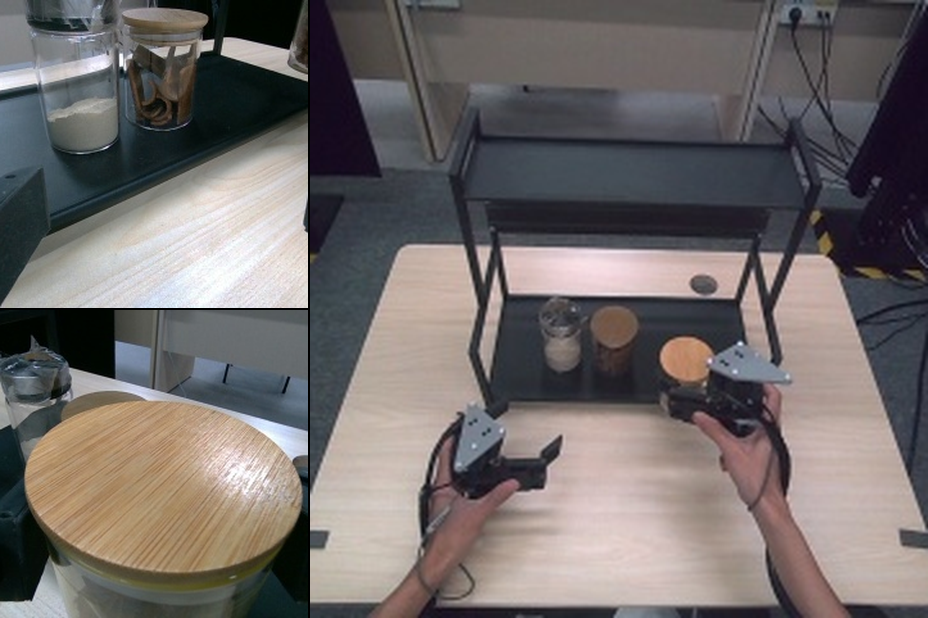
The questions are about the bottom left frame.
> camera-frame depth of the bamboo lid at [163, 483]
The bamboo lid at [163, 483] sits about 5.7 centimeters away.
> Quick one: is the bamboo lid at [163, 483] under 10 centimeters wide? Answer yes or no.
yes
